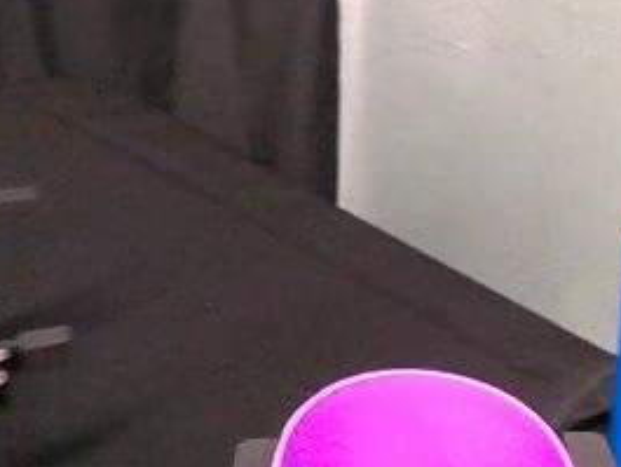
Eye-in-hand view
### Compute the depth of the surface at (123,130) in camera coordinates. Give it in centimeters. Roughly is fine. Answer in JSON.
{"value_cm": 76}

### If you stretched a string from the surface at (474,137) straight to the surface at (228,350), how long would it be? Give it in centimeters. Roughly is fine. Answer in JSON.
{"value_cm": 49}

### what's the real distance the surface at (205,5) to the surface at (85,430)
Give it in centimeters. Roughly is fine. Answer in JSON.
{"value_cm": 55}

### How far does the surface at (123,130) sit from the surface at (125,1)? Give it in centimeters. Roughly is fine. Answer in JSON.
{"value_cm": 18}

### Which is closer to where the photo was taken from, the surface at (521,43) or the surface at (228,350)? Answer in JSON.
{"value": "surface at (228,350)"}

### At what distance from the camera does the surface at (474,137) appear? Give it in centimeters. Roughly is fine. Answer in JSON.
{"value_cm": 93}

